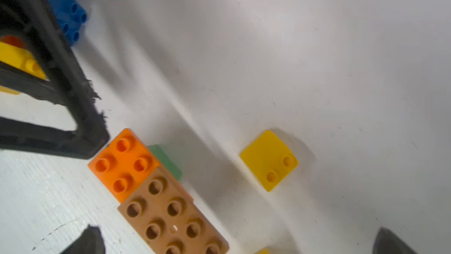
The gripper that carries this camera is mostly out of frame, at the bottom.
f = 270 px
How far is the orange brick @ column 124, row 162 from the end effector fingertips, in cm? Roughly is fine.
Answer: 10 centimeters
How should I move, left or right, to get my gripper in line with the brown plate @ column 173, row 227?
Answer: left
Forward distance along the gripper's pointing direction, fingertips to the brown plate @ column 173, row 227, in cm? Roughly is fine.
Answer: 4 centimeters
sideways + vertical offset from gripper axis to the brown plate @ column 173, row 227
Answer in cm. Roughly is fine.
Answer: left by 4 centimeters, then down by 5 centimeters
